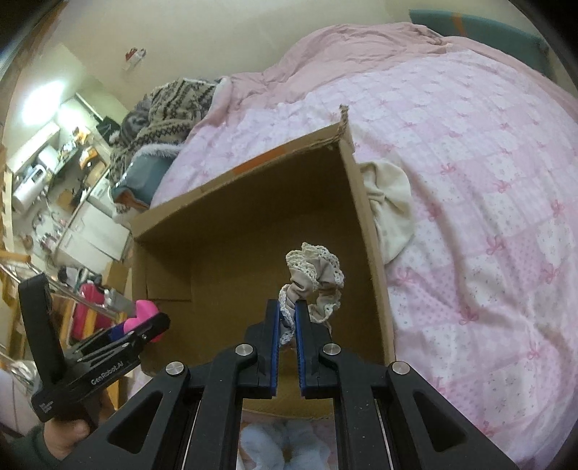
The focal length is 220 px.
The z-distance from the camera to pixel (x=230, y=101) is 81.8 cm.
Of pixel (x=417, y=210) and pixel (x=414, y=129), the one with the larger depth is pixel (x=414, y=129).
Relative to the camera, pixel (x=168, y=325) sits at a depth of 19.5 cm.
